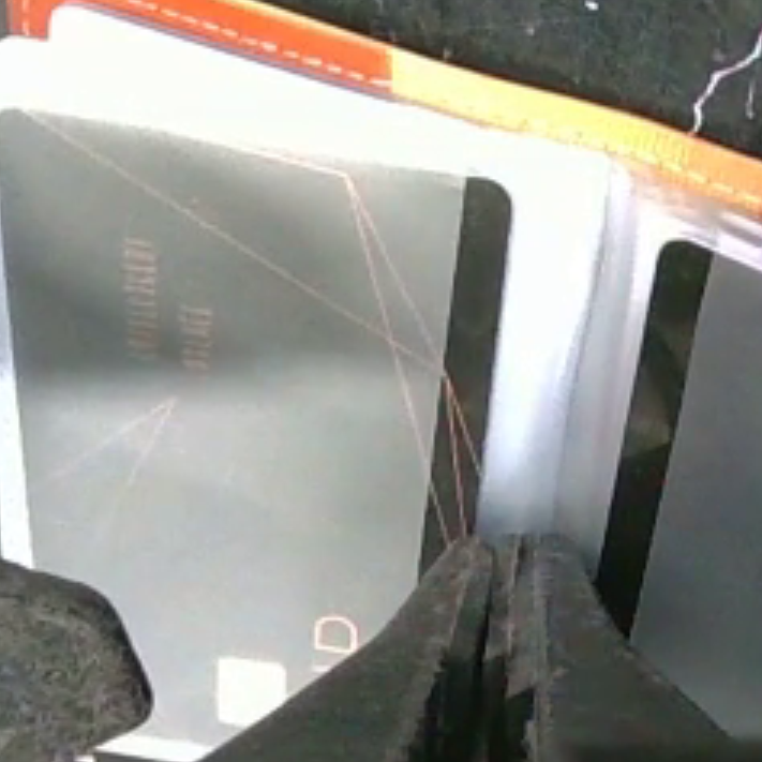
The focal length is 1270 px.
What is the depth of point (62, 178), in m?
0.135
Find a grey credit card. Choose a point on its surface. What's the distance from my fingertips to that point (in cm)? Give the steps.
Where the fingertips would meet: pixel (499, 556), depth ≈ 14.9 cm
Grey credit card: pixel (249, 335), depth ≈ 14.1 cm
Forward = object depth − fingertip depth = 14.1 − 14.9 = -0.8 cm
Right of the fingertips ≈ -2.7 cm
Down from the fingertips ≈ -2.5 cm
Distance = √(forward² + right² + down²) = √((-0.8)² + (-2.7)² + (-2.5)²) = 3.8 cm
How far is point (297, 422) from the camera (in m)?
0.146
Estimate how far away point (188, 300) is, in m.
0.140
